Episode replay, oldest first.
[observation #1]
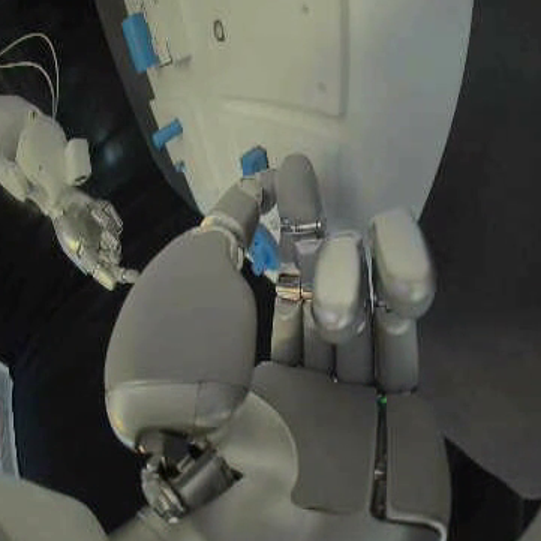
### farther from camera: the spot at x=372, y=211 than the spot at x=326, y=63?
yes

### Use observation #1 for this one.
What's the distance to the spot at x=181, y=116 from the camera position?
19.8 centimetres

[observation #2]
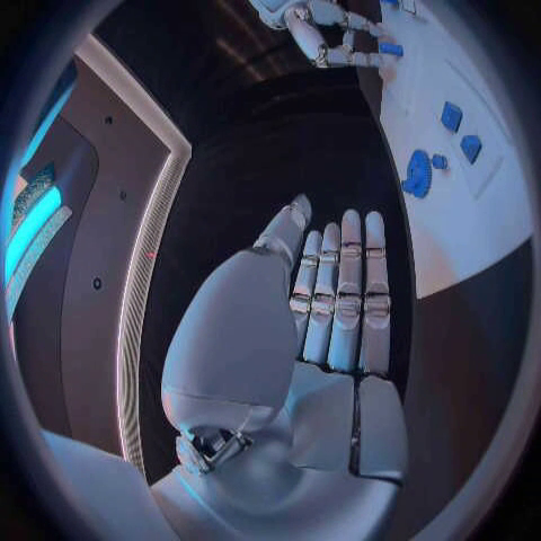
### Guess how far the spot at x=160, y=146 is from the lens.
126.4 centimetres

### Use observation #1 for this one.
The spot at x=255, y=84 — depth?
10.1 centimetres

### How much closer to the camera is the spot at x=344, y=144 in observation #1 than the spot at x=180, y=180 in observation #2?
136.3 centimetres

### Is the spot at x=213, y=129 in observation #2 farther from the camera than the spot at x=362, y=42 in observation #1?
yes

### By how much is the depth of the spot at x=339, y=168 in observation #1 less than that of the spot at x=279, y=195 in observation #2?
70.9 centimetres

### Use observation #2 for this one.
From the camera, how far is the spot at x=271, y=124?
106.2 centimetres

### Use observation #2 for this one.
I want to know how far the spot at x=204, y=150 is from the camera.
142.3 centimetres

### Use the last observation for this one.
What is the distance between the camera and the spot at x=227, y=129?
135.7 centimetres

